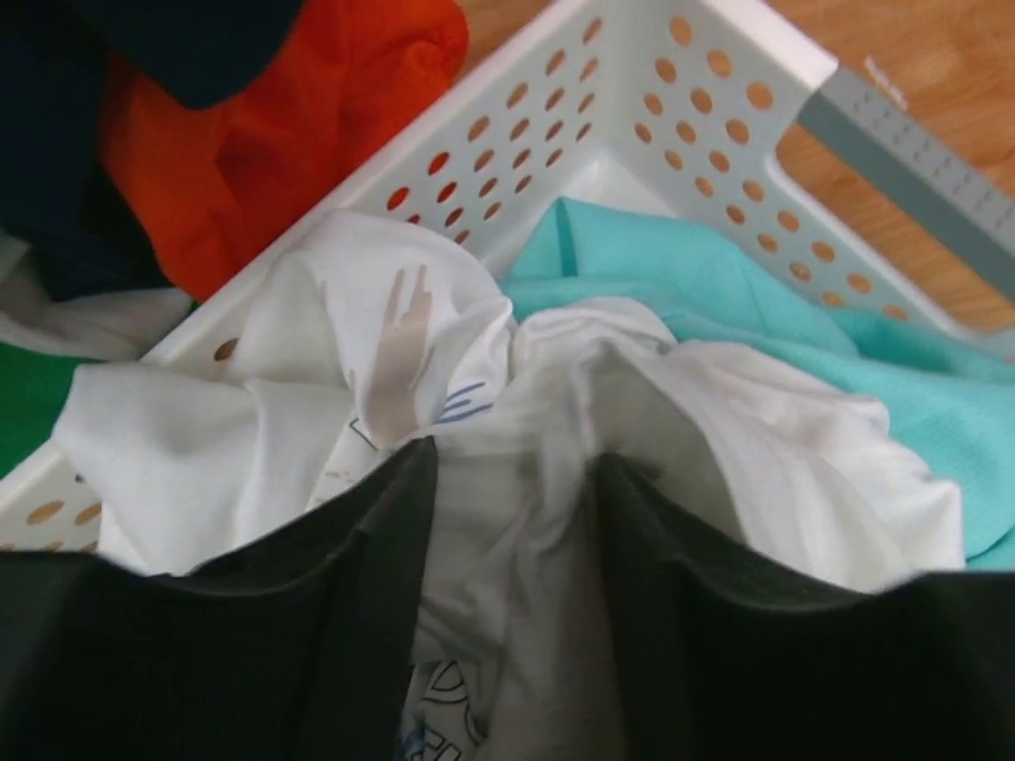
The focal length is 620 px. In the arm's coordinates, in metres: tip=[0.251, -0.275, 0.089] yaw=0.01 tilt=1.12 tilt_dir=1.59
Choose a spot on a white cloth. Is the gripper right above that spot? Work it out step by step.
White cloth: at (383, 340)
Going straight down, the gripper lands at: (514, 463)
Error right in the image: about -0.029 m
Error up in the image: about 0.023 m
Image right, in the arm's axes = (cos(yaw), sin(yaw)) = (cos(0.01), sin(0.01)) = (1.000, 0.010)
Image up, in the arm's axes = (-sin(yaw), cos(yaw)) = (-0.010, 1.000)
Move = error right * image right + error up * image up = -0.029 * (1.000, 0.010) + 0.023 * (-0.010, 1.000) = (-0.029, 0.023) m
New position = tip + move = (0.251, -0.275) + (-0.029, 0.023) = (0.222, -0.252) m
Length of the move = sqrt((-0.029)^2 + 0.023^2) = 0.037 m
Lined up (within 0.02 m)? 0.037 >= 0.02, so no
